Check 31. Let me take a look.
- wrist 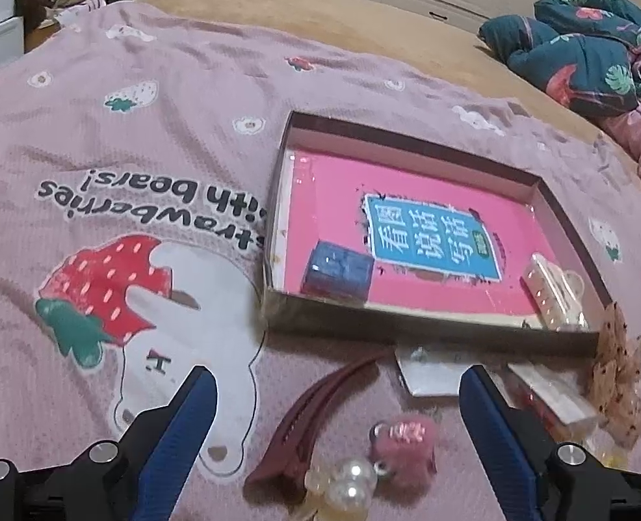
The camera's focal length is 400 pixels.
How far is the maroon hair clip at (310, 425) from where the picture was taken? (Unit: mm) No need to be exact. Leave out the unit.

189

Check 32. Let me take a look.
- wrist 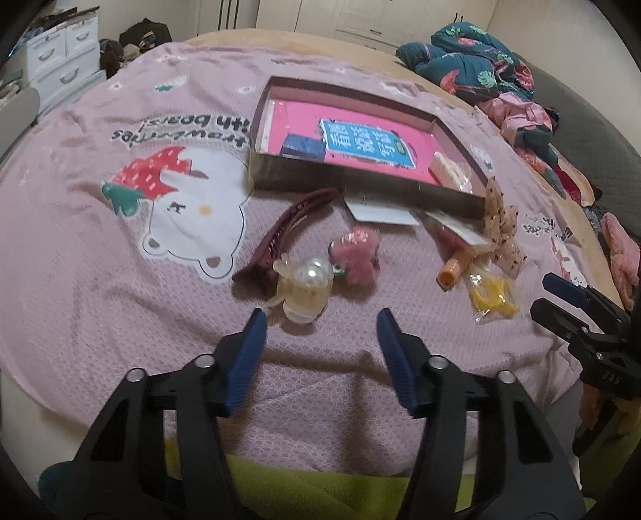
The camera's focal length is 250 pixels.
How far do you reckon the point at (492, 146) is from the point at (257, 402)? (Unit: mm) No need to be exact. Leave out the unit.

694

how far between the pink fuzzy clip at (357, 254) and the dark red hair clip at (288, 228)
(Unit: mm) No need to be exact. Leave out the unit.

50

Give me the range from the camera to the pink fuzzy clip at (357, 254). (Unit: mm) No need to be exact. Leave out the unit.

156

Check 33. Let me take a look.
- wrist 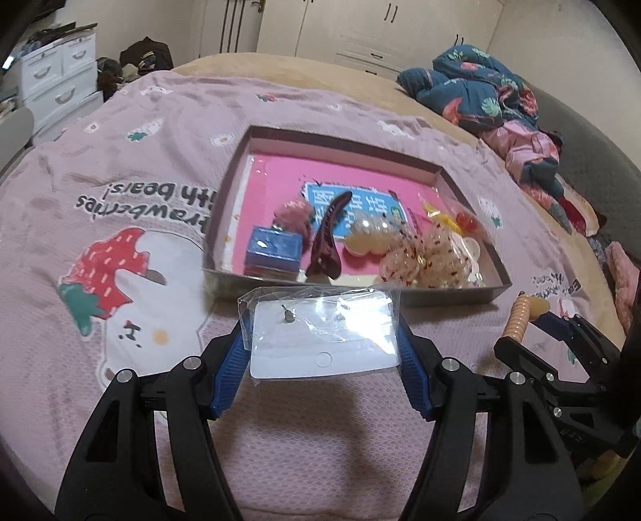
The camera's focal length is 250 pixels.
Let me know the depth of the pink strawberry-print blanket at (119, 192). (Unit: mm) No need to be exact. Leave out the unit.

204

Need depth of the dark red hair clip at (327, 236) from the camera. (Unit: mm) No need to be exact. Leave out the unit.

198

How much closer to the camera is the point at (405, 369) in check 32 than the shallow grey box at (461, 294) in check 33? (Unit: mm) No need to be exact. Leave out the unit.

124

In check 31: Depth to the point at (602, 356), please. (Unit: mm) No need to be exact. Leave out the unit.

245

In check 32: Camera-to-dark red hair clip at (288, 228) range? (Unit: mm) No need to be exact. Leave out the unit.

168

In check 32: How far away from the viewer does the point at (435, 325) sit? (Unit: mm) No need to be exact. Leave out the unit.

168

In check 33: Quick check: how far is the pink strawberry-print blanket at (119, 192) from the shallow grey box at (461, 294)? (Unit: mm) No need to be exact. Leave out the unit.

372

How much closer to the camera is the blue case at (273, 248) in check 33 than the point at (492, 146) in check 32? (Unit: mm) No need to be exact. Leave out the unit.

288

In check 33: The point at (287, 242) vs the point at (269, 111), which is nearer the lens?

point at (287, 242)

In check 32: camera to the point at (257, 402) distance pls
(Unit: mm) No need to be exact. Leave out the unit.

118

